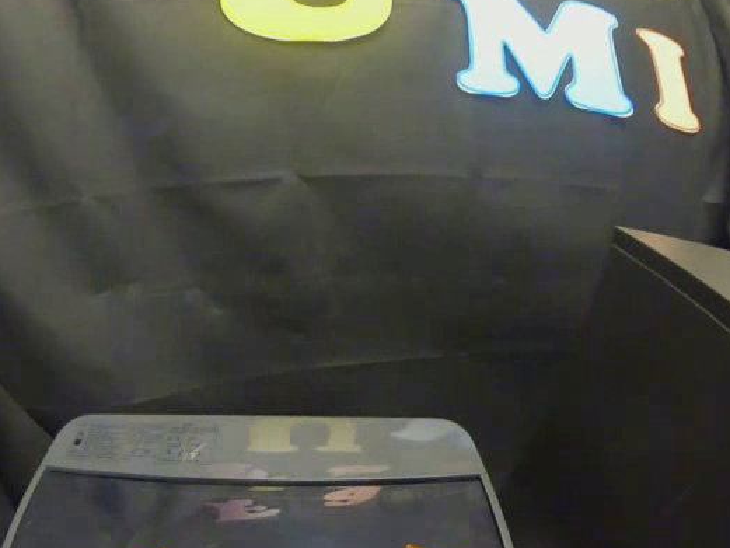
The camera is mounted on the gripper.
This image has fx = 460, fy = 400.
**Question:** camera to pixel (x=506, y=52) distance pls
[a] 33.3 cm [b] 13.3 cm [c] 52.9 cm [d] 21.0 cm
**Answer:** c

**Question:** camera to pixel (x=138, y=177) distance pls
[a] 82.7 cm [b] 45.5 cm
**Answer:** b

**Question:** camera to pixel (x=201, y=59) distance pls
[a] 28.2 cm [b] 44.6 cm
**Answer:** b

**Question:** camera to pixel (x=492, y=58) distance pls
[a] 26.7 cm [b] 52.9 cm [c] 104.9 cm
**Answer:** b

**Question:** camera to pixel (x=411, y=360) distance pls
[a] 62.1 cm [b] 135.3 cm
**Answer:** a

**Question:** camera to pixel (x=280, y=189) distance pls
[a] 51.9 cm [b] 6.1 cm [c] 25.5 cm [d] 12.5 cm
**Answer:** a

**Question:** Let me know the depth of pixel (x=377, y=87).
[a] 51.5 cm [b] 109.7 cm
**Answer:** a

